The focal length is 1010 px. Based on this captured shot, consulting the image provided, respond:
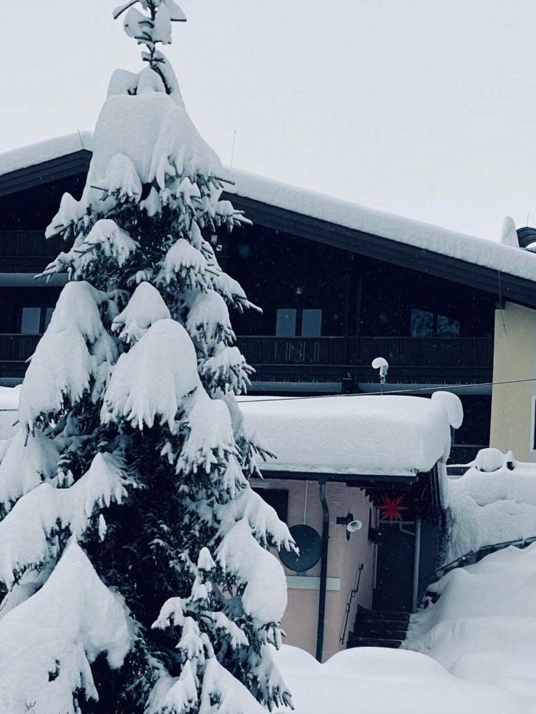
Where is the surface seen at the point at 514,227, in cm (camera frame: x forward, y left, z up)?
(2963, -728, 383)

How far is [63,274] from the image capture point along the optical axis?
26458mm

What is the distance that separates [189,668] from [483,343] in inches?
759

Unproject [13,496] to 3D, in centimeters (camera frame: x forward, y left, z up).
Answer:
(589, 148, -81)

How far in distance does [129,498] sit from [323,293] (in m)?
20.4

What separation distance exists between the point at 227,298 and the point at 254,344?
60.2 feet

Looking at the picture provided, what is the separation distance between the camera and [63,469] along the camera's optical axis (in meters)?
6.02

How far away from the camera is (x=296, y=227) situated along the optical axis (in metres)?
24.0

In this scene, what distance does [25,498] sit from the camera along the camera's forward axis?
5660 millimetres

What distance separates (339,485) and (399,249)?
1060 cm

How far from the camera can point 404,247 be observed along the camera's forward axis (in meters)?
23.2

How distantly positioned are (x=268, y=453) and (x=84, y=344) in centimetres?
151

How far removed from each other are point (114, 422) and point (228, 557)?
1013 millimetres

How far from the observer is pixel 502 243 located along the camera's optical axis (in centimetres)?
2899

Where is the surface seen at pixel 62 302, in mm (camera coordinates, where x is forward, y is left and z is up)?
(6115, 1246, 328)

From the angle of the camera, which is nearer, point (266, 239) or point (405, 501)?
point (405, 501)

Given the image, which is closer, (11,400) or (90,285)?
(90,285)

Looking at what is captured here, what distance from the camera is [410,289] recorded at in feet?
83.1

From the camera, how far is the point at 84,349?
5.94 m

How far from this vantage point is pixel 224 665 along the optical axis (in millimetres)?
5996

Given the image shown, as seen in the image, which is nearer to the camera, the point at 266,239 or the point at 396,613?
the point at 396,613

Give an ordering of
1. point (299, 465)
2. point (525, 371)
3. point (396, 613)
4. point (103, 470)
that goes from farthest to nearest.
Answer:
point (525, 371) → point (396, 613) → point (299, 465) → point (103, 470)

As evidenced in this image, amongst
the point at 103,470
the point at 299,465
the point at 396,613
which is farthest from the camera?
the point at 396,613
